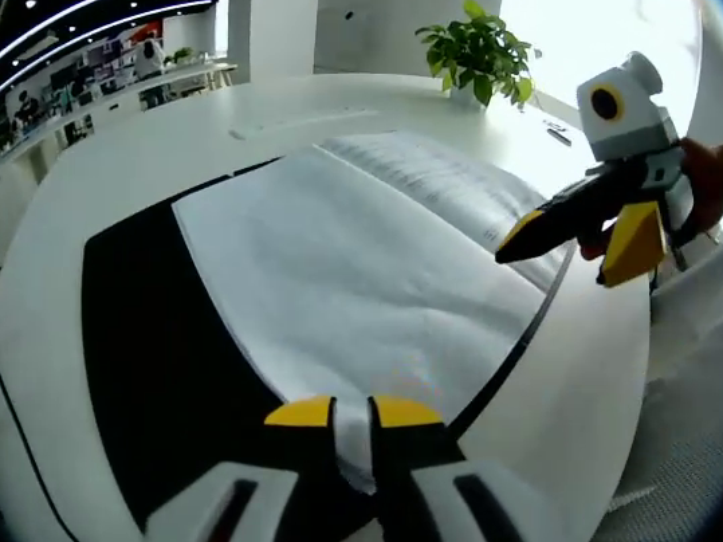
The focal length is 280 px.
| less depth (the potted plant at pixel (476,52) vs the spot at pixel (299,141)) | spot at pixel (299,141) |
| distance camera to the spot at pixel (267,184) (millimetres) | 262 |
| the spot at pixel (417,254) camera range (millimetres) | 203 |
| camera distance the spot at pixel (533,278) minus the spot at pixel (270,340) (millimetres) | 47 |
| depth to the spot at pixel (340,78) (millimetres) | 857 |
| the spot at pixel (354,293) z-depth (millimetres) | 177 |
